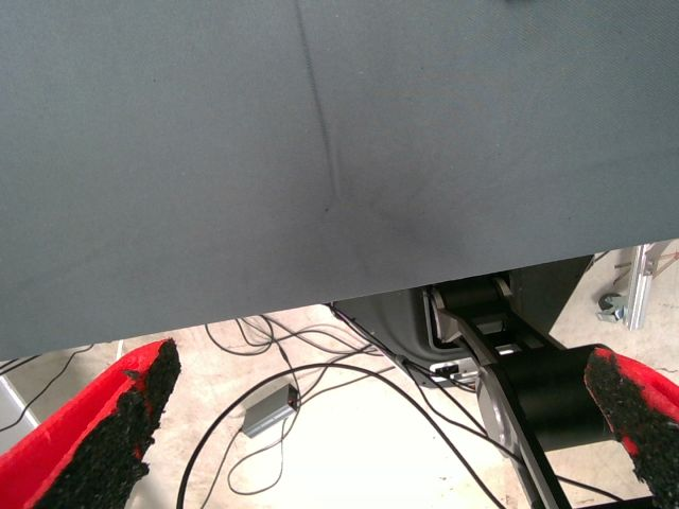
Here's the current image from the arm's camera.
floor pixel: (x=318, y=425)
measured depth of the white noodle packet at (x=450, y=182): white noodle packet not found
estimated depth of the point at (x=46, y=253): 263mm
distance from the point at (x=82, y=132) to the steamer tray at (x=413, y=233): no steamer tray in this image
